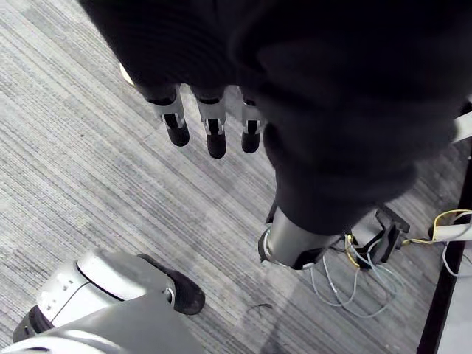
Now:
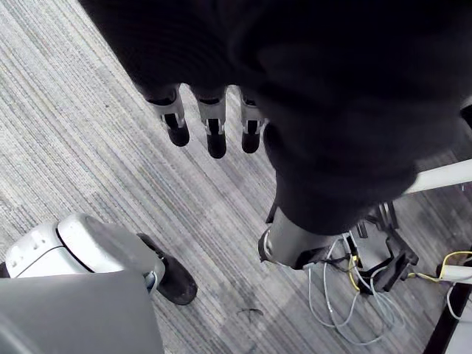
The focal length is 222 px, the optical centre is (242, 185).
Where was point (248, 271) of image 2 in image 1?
[251, 270]
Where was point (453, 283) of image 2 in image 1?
[446, 242]
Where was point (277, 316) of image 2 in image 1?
[286, 306]
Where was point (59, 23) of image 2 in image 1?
[18, 61]
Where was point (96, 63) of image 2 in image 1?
[62, 94]
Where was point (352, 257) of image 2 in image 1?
[346, 236]
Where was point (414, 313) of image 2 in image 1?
[414, 278]
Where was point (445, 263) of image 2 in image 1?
[436, 225]
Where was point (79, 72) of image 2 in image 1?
[47, 107]
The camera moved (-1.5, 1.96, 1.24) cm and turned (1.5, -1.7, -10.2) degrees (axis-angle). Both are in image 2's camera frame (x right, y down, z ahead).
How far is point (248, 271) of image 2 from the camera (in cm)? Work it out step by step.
Same point in image 1: (251, 270)
Lens distortion: small
With the camera's turn undone = (251, 270) rotated by (-1.5, 1.7, 10.2) degrees = (242, 278)
Shift in y = 278 − 271 = 7 px, too small to triangulate
Estimated depth ≈ 54.3 cm
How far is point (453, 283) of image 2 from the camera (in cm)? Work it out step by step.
Same point in image 1: (446, 242)
Lens distortion: small
With the camera's turn undone = (446, 242) rotated by (-1.5, 1.7, 10.2) degrees = (446, 287)
Shift in x = 446 − 453 = -7 px, too small to triangulate
Estimated depth ≈ 77.8 cm
